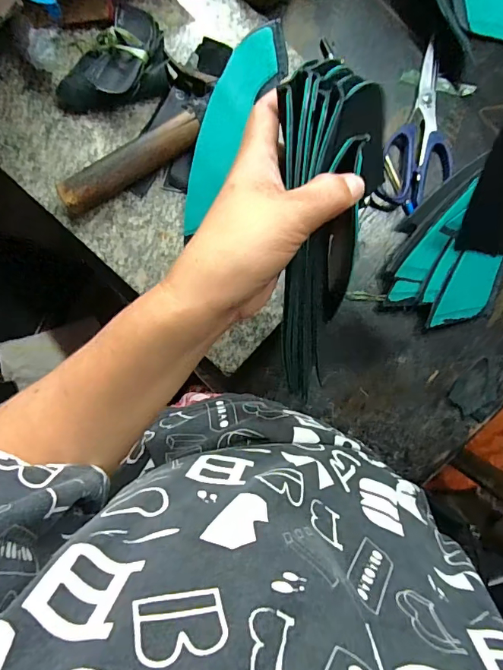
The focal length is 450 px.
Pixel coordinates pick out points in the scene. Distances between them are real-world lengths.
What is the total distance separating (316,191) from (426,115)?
0.993 ft

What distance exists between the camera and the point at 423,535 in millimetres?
325

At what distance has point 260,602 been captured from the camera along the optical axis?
17.7 centimetres

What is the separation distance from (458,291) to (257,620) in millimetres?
365

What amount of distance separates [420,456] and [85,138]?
450 mm

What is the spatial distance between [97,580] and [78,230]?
32.9 centimetres

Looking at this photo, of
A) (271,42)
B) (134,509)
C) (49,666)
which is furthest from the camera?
(271,42)

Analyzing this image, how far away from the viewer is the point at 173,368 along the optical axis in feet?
0.863

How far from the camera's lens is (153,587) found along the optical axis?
174mm

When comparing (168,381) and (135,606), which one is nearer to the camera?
(135,606)

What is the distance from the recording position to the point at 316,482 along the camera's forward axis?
28.6 centimetres

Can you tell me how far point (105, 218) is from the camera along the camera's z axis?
423 millimetres

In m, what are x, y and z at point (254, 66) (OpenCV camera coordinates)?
(0.002, -0.229, 0.383)

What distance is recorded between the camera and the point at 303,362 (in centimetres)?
30.7

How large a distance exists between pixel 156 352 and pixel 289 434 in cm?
16.7

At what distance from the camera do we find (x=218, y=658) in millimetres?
154

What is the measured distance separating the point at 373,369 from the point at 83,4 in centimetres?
43.4

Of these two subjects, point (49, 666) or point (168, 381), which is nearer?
point (49, 666)

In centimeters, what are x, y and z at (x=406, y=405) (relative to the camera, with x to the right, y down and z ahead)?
(15.8, 7.1, 45.6)

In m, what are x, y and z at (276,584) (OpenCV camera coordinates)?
(0.010, 0.104, 0.186)

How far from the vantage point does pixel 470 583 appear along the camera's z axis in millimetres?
291

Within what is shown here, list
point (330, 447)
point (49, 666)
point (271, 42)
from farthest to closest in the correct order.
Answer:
1. point (271, 42)
2. point (330, 447)
3. point (49, 666)

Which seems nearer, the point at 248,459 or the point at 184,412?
the point at 248,459
